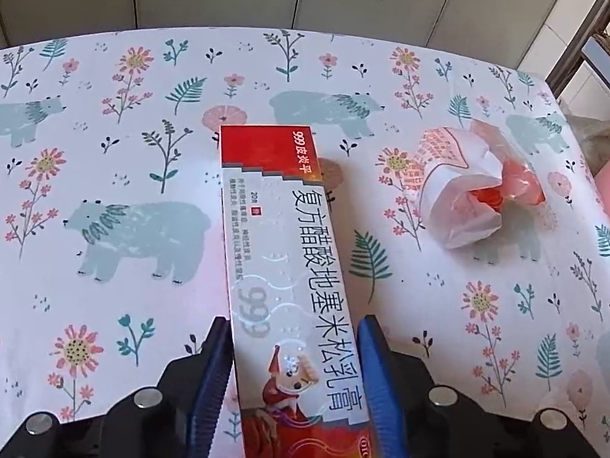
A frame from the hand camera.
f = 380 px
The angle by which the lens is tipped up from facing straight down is 32 degrees.
